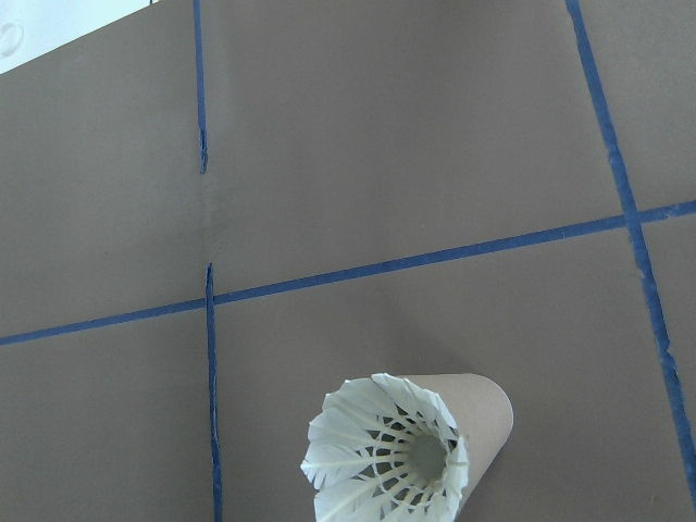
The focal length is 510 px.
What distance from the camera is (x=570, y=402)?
15.43 inches

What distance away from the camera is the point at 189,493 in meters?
0.502

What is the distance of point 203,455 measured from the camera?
50.4 cm

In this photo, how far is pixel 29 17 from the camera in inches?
32.89

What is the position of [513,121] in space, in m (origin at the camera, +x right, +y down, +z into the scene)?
(0.146, -0.130, 0.448)

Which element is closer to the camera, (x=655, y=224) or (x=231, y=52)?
(x=655, y=224)

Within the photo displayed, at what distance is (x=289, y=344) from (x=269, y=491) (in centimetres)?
13.5

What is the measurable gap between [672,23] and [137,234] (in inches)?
21.99

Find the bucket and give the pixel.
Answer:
(485, 407)

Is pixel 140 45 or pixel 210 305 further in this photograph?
pixel 140 45

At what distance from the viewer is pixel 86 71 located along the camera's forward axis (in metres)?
0.678

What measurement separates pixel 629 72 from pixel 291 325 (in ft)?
1.198

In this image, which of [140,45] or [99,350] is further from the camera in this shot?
[140,45]

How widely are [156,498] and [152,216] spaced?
0.989 feet

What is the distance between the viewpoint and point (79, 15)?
0.796 meters

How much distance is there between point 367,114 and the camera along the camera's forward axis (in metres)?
0.505

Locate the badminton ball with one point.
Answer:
[387, 461]

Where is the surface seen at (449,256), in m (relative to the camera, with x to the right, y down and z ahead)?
(0.089, -0.012, 0.449)

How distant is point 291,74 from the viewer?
0.549m
